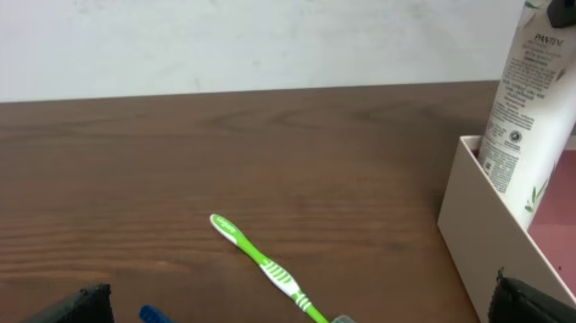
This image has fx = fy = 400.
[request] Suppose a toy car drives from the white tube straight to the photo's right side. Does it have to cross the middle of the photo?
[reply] no
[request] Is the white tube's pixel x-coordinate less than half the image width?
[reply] no
